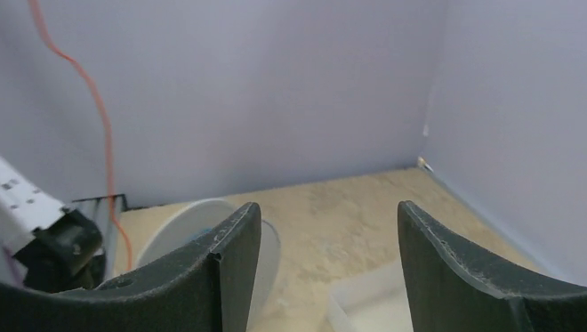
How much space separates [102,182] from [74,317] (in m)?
0.864

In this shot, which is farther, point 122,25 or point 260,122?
point 260,122

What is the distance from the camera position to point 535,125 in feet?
2.172

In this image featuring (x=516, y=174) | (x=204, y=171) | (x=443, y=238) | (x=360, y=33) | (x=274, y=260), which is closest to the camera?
(x=443, y=238)

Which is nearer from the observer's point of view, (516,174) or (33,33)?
(33,33)

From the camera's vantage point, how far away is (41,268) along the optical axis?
0.510 meters

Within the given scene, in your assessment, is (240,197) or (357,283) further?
(240,197)

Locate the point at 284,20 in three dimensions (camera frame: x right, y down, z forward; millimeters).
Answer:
(-17, -287, 772)

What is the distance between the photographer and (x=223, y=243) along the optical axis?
10.0 cm

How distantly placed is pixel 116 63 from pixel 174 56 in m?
0.100

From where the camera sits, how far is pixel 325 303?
0.597m

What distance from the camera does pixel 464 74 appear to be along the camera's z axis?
825mm

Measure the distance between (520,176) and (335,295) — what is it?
0.441 meters

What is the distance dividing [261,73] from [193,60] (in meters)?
0.134

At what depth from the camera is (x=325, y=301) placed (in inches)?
23.70

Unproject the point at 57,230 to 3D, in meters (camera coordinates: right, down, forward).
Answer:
(-0.301, 0.083, 0.523)

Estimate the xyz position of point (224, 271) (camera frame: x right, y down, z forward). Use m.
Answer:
(-0.017, 0.026, 0.098)

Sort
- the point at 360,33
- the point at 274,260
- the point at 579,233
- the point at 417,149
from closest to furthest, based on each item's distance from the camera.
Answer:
the point at 274,260 → the point at 579,233 → the point at 360,33 → the point at 417,149

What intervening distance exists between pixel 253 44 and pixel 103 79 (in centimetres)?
28.1

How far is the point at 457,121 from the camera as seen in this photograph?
2.849ft

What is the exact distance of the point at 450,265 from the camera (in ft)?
0.265

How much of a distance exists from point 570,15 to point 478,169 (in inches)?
14.08

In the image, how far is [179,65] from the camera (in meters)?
0.762
